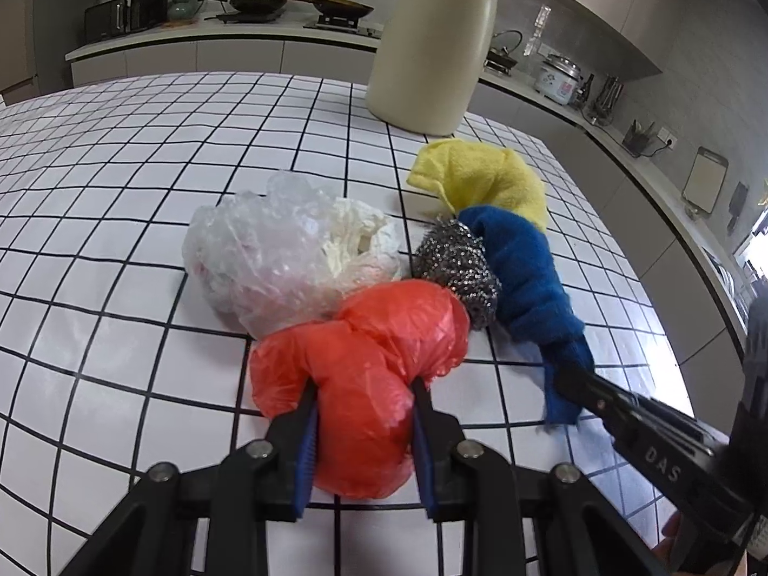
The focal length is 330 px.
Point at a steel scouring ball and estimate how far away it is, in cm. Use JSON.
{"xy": [457, 264], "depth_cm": 17.0}
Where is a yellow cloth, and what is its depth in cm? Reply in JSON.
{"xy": [481, 183], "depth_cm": 23.1}
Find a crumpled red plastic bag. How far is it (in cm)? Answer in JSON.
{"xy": [368, 366], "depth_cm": 10.3}
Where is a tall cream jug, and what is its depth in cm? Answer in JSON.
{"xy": [438, 37], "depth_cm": 25.8}
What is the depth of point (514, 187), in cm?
22.6
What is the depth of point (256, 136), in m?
0.279
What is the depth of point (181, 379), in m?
0.137
